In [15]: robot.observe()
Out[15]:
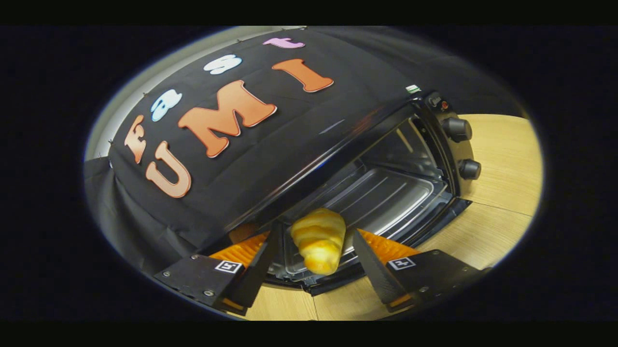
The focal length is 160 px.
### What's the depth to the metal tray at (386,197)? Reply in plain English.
Approximately 0.215 m.

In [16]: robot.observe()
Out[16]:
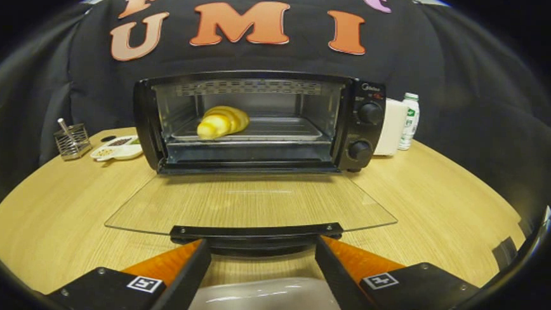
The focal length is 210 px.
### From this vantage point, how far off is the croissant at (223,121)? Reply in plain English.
It's about 0.295 m away.

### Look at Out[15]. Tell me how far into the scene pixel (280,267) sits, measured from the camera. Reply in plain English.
Depth: 0.195 m.

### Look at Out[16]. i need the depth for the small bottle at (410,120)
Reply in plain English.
Close to 0.479 m.

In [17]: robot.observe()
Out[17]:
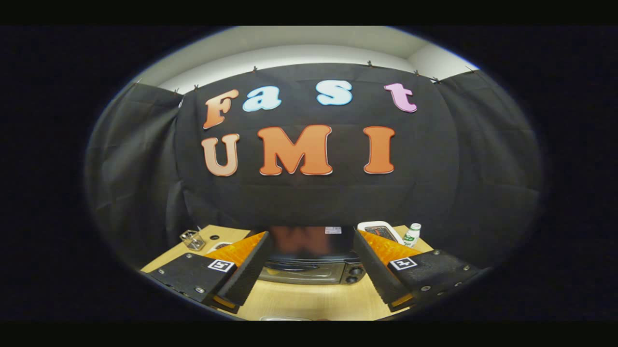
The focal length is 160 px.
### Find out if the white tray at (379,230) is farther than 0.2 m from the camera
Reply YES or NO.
YES.

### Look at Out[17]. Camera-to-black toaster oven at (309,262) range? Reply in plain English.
Approximately 0.337 m.

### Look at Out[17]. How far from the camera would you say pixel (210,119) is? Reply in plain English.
Roughly 0.802 m from the viewpoint.

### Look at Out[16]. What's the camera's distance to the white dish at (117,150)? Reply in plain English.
Around 0.424 m.

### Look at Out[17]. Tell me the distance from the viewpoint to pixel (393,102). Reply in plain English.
Pixel (393,102) sits about 0.699 m away.

